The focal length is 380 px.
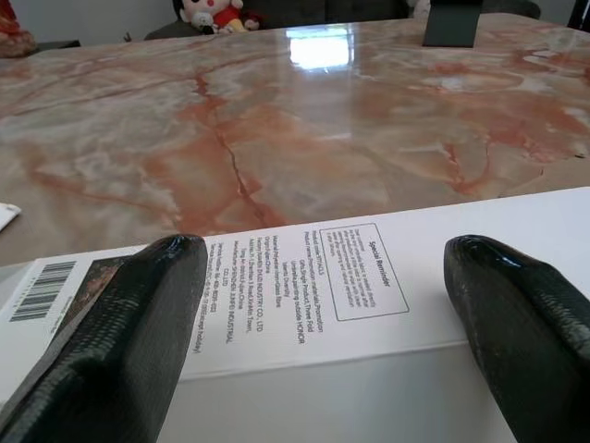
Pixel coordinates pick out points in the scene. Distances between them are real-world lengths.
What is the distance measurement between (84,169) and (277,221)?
6.49 inches

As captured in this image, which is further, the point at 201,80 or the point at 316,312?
the point at 201,80

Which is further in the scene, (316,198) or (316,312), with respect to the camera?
(316,198)

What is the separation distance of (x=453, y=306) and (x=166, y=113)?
0.329m

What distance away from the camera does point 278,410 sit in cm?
8.9

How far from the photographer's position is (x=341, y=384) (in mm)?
92

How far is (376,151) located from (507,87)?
0.180 m

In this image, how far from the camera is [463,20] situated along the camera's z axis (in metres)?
0.486

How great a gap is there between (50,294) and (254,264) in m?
0.070

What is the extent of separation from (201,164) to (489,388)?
0.225 metres

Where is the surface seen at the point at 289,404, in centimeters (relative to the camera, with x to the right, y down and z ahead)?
(-0.1, 4.3, 8.9)

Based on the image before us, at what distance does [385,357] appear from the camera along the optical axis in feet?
0.311

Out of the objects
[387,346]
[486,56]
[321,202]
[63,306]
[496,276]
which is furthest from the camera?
[486,56]

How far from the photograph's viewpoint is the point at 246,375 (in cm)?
9.6

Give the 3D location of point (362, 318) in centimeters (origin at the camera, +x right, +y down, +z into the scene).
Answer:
(1.9, 2.7, 10.4)

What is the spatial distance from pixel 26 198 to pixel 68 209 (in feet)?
0.137

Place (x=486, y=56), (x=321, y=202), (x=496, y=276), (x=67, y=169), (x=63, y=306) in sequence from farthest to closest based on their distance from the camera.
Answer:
1. (x=486, y=56)
2. (x=67, y=169)
3. (x=321, y=202)
4. (x=63, y=306)
5. (x=496, y=276)

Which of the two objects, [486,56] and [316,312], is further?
[486,56]

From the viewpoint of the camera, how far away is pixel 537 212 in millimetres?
132

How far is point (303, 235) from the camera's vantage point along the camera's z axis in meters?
0.136

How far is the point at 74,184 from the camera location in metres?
0.259

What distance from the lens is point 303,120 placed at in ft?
1.033

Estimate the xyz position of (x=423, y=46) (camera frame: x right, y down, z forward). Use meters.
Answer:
(0.168, -0.230, 0.491)
